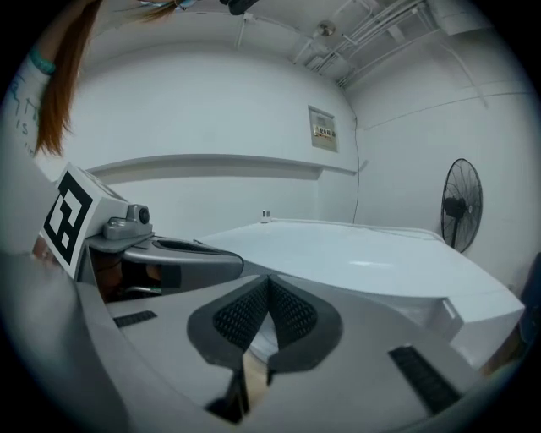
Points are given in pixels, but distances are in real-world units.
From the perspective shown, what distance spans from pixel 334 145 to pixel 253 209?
132.1 cm

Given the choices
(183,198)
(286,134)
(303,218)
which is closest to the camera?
(183,198)

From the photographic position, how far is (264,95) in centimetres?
103.0

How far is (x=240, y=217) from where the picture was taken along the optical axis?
1.175m

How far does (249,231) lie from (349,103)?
2549 millimetres

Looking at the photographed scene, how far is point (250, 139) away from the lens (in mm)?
1026

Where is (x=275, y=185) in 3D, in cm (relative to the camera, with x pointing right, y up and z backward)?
(3.5, 26.6, -129.2)

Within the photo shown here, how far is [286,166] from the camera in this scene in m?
1.327

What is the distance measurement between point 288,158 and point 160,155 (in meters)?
1.116

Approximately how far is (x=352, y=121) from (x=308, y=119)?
3.076 feet

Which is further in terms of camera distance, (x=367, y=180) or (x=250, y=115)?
(x=367, y=180)

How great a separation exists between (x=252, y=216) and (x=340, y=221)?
115.0cm

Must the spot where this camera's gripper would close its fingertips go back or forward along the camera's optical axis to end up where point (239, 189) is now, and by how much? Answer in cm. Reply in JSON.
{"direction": "forward", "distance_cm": 104.8}

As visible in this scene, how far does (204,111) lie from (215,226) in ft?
3.349

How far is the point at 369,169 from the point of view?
144.5cm

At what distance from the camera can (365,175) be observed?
1507mm

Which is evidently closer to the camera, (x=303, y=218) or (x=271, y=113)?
(x=271, y=113)

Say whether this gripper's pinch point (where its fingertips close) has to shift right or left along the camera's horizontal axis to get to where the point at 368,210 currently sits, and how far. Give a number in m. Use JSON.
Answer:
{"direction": "right", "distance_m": 1.317}

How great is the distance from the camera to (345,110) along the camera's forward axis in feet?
4.873

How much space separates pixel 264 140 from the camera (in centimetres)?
107.3

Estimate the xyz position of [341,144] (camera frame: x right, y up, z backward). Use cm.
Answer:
(94.0, 90.2, -146.8)

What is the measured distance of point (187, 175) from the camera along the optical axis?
958 mm

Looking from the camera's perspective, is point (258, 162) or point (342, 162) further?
point (342, 162)

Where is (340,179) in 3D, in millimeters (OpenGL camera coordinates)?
(896, 416, -1528)

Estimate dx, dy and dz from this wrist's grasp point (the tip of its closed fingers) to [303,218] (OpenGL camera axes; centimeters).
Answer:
(38.3, -3.1, -135.7)

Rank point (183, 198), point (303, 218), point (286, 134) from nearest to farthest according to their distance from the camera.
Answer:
1. point (183, 198)
2. point (286, 134)
3. point (303, 218)

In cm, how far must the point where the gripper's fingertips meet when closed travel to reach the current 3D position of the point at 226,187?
111.0
